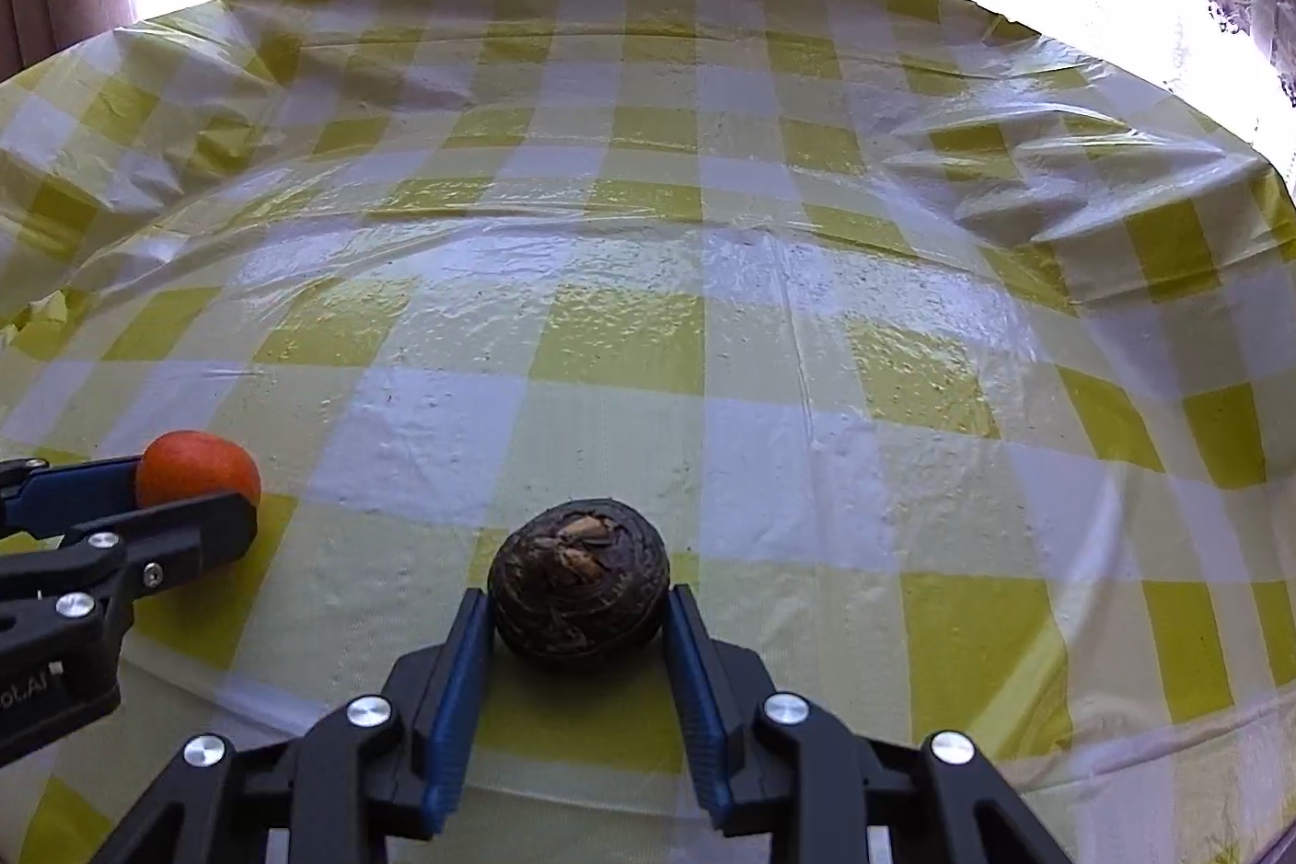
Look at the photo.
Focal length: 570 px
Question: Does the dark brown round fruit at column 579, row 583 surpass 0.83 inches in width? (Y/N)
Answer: Y

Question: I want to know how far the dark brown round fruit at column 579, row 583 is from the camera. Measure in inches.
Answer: 4.3 inches

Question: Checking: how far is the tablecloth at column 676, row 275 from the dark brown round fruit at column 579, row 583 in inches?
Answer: 6.0 inches

